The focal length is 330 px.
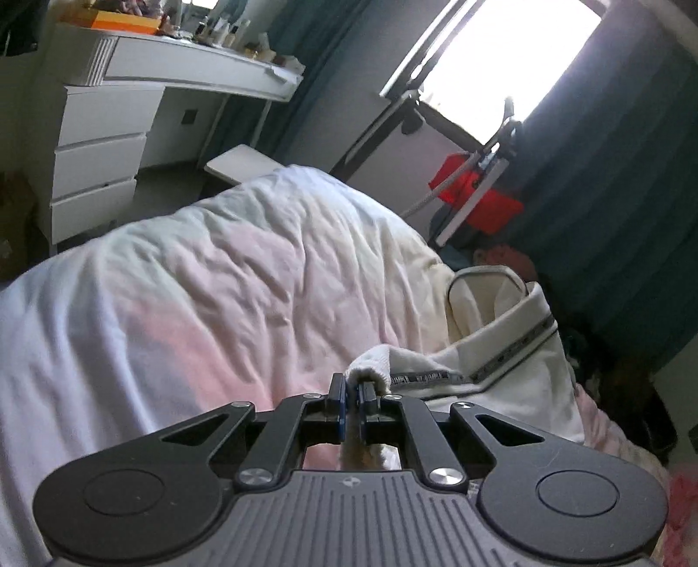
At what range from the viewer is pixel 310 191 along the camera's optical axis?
1.730 ft

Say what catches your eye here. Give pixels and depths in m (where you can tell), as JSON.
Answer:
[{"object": "ribbed hem", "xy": [370, 360]}, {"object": "duvet", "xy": [218, 284], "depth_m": 0.288}]

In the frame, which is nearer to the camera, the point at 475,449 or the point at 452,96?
the point at 475,449

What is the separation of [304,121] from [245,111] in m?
0.347

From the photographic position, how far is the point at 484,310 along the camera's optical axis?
51.4 centimetres

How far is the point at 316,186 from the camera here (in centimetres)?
55.7

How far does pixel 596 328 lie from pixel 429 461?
2.027 metres

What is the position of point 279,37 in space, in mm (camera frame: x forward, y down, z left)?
(1362, -1512, 420)

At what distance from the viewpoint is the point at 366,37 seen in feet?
4.625

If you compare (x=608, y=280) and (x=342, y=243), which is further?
(x=608, y=280)

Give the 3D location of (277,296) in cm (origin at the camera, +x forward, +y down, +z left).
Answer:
(33.7, -0.7, 8.0)

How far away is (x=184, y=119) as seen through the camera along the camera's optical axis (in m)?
1.381

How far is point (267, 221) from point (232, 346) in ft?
0.708

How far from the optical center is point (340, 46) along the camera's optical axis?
1409 mm

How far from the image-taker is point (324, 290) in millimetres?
386

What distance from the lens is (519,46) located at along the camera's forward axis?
1199 millimetres

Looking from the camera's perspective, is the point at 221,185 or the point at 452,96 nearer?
the point at 221,185

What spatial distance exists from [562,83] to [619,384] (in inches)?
63.26
